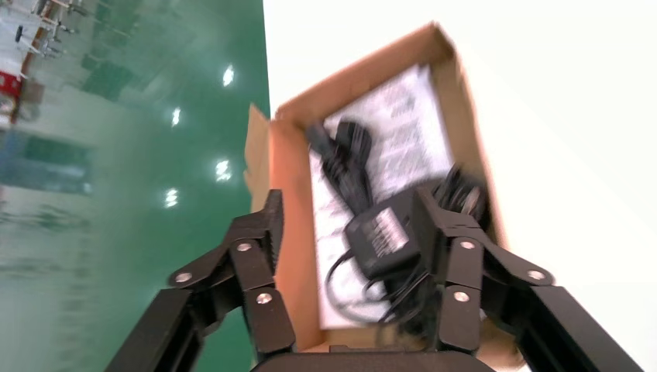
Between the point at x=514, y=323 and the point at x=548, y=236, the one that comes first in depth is the point at x=514, y=323.
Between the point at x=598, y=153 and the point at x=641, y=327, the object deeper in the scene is the point at x=598, y=153.
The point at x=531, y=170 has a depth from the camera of 12.2 inches.
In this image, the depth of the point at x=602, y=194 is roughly 10.7 inches.
